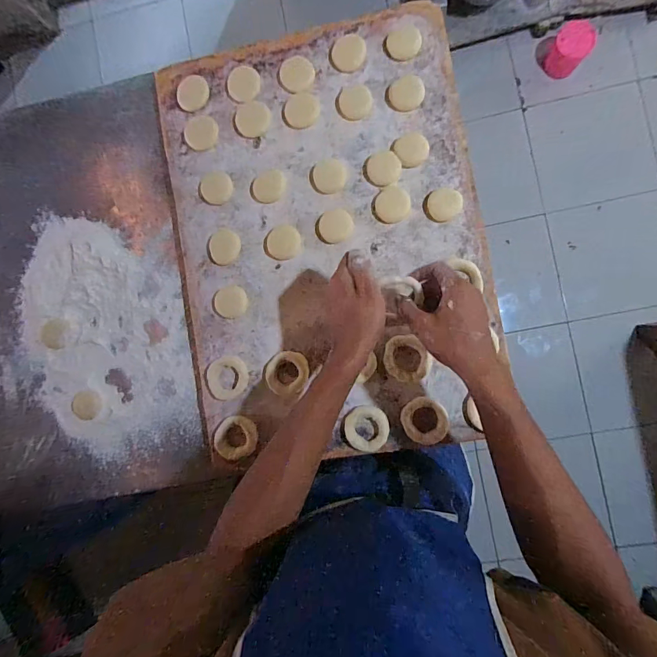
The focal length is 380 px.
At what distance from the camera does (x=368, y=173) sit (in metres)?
0.521

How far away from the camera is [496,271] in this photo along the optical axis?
1.381 meters

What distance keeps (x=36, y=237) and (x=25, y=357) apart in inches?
7.52

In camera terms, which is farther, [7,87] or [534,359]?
[7,87]

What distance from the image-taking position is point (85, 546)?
0.583 metres

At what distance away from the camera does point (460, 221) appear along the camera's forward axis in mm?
509

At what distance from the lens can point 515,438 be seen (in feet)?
1.172

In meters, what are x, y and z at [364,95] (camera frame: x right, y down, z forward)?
(0.050, -0.320, 0.525)

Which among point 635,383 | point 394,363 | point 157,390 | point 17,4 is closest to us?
point 394,363

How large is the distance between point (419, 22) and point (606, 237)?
115.7cm

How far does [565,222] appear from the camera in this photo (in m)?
1.336

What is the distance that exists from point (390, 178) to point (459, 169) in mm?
91

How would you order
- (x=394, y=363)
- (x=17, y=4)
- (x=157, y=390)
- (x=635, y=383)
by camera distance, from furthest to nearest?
(x=17, y=4)
(x=635, y=383)
(x=157, y=390)
(x=394, y=363)

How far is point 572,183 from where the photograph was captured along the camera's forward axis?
52.52 inches

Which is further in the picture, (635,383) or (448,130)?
(635,383)

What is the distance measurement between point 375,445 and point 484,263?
280 mm

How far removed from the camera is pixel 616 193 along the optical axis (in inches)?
51.46

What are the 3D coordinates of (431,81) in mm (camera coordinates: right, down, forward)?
(139, -335, 517)

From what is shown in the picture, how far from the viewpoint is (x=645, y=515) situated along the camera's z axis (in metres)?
1.324

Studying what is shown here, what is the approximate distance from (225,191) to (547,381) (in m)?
1.293

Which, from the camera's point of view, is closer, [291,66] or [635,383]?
[291,66]

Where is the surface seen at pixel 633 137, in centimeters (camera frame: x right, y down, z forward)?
(107.0, -67.0, 134.0)

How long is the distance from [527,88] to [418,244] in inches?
49.75
